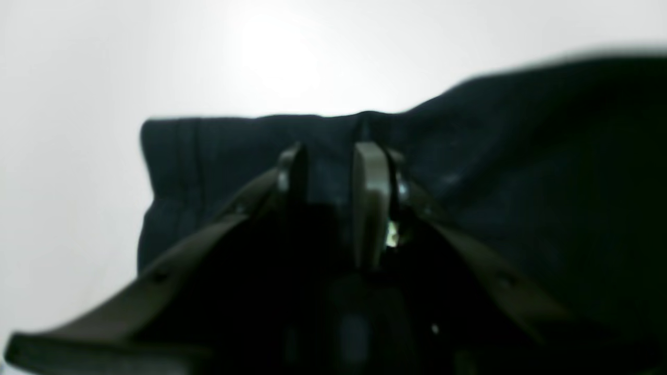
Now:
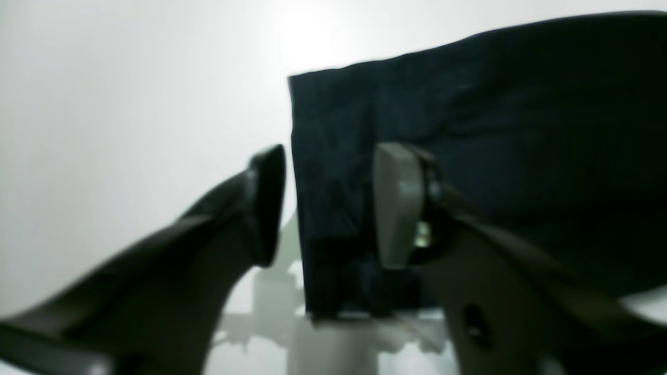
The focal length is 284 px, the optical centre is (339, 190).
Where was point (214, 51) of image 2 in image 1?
[0, 77]
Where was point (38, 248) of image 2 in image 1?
out of view
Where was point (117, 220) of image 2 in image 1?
out of view
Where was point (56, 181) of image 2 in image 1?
out of view
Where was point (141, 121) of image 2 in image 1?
out of view
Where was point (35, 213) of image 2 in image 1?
out of view
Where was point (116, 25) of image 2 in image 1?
out of view
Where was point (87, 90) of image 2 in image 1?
out of view
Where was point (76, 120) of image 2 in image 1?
out of view
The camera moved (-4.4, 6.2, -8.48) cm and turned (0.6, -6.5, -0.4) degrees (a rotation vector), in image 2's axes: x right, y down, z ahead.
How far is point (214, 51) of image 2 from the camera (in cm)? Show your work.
Match in image 1: (0, 77)
Lens distortion: too large to triangulate
Estimated depth ≈ 23.7 cm
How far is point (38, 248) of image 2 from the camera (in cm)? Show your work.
Match in image 1: out of view, so can't triangulate
Estimated depth ≈ 27.6 cm
